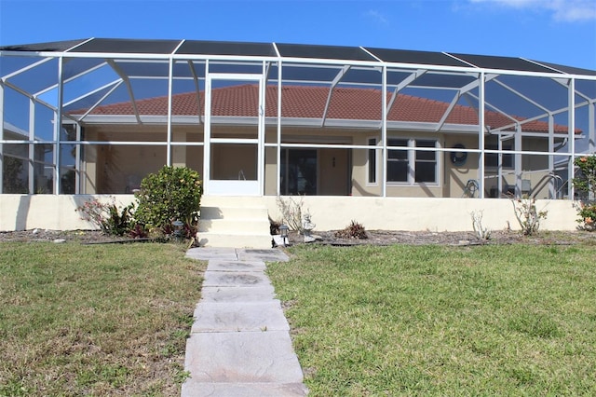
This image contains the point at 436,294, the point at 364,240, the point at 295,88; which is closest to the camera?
the point at 436,294

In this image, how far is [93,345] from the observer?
343 centimetres

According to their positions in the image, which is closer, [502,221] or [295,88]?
[502,221]

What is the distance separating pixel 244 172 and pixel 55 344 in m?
6.75

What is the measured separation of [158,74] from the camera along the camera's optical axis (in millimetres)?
11633

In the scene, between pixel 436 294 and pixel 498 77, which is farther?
pixel 498 77

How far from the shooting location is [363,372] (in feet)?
10.2

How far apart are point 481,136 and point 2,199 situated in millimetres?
9998

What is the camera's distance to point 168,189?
8141mm

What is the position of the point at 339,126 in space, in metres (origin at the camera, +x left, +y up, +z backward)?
(-1.36, 2.37, -15.38)

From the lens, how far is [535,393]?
2877 millimetres

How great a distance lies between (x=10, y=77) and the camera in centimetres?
1050

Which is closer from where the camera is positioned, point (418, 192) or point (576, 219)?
point (576, 219)

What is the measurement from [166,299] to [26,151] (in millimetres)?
8885

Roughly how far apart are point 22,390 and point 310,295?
2.65 metres

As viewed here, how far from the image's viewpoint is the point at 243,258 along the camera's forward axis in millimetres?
6965

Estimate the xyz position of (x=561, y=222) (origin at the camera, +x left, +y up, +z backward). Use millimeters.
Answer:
(-5897, -532, -10508)

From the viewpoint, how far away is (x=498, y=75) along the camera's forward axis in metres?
10.4

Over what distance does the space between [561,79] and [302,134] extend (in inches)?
313

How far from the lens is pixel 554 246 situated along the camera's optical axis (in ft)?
26.8

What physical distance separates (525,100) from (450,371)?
12200mm

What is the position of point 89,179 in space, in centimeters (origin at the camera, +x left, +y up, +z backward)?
(642, 59, -1445)

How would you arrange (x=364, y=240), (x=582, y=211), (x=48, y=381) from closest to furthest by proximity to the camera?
(x=48, y=381) < (x=364, y=240) < (x=582, y=211)
